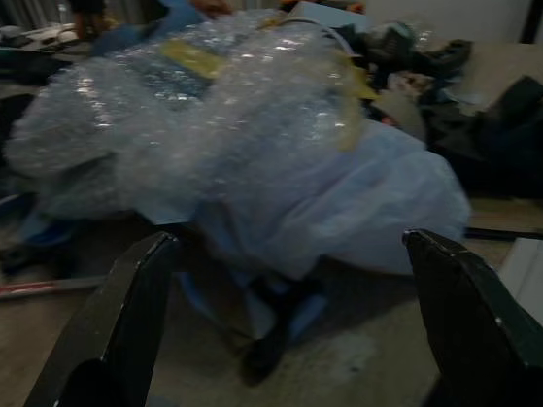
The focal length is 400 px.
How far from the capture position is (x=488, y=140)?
0.935 feet

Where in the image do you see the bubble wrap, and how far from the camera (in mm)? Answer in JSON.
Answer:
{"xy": [239, 125], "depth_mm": 188}

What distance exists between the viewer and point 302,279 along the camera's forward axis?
0.235 meters

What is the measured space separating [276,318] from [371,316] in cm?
5.4

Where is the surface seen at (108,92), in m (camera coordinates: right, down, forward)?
(-0.080, -0.055, 0.192)

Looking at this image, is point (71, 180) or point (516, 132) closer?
point (71, 180)

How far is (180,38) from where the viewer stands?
230 millimetres

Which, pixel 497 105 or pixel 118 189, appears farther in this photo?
pixel 497 105

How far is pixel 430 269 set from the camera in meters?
0.095

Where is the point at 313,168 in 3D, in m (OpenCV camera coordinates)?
(0.021, -0.017, 0.195)

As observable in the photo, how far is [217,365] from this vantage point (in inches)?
8.20

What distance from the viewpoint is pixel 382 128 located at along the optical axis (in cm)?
21.7

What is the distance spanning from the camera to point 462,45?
58.1 cm

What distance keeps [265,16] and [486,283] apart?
24.6cm

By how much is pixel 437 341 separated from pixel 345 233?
0.110m

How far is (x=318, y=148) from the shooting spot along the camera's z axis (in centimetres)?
19.5

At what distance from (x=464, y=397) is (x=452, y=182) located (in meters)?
0.169

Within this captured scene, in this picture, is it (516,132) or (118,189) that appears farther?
(516,132)
